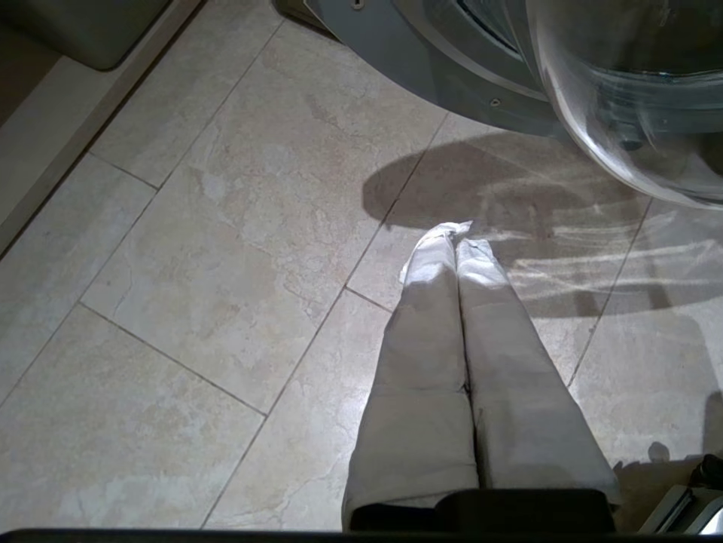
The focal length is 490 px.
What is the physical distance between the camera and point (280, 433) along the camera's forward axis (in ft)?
2.180

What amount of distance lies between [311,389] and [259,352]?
0.092 metres

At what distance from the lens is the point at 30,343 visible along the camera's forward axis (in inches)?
30.10

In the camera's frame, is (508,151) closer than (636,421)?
No

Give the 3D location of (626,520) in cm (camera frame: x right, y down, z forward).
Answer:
(33.3, 31.2, 57.5)

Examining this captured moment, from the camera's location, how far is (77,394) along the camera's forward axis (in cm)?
72.9

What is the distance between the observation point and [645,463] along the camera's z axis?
58.8 cm

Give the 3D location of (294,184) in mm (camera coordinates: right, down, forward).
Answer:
(-101, -134, 777)

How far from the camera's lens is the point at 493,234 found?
70.9 centimetres

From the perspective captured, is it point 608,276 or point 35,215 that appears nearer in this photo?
point 608,276

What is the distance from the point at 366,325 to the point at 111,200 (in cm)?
45.8

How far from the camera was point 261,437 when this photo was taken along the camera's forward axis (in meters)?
0.667

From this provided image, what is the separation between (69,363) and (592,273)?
762mm

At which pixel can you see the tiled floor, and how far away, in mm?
(175, 249), 772 mm

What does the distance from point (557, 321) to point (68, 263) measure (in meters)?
0.734

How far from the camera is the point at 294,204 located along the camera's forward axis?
2.515ft

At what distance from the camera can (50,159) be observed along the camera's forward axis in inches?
31.59
